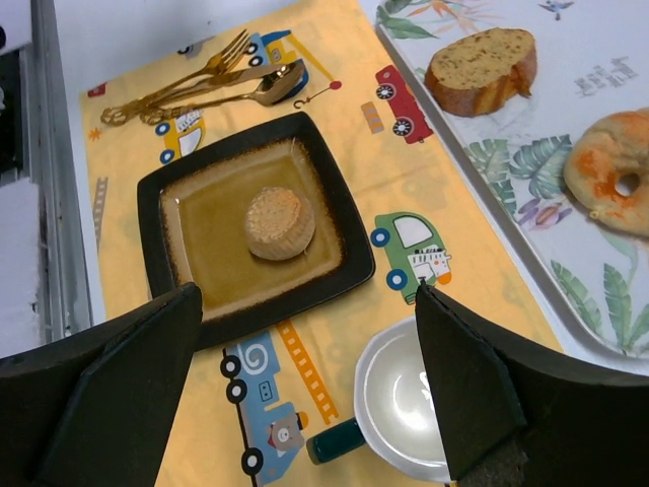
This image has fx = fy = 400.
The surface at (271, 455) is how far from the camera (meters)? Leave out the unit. 0.31
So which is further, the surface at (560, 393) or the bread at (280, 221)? bread at (280, 221)
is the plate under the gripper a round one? No, it's square.
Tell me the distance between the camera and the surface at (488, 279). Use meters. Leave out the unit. 0.33
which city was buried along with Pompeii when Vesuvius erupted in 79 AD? Herculaneum was also buried by that eruption.
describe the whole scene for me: A gripper is over a table with a yellow cloth printed with cartoon vehicles. On the cloth are a square dark-rimmed plate holding a small round baked item, some gold-colored cutlery, and a white bowl-like dish with a dark green handle. To the right, a leaf-patterned tray holds a slice of bread and a ring-shaped bagel.
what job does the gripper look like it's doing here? It looks like it's moving baked goods between the tray and the plate.
